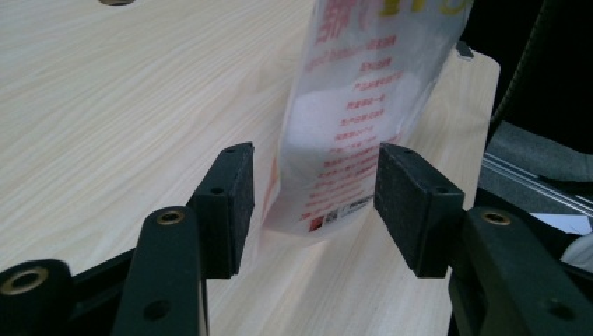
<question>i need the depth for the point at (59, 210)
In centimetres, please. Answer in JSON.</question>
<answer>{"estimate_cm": 21.9}</answer>
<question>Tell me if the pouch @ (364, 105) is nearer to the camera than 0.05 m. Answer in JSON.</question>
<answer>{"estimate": false}</answer>
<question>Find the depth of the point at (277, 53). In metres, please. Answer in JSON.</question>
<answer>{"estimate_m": 0.391}</answer>
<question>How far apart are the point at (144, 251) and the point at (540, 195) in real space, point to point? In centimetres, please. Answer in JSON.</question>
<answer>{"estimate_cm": 148.2}</answer>
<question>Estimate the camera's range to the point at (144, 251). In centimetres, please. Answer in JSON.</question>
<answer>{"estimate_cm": 6.2}</answer>
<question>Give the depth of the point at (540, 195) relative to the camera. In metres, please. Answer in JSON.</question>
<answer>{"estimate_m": 1.170}</answer>
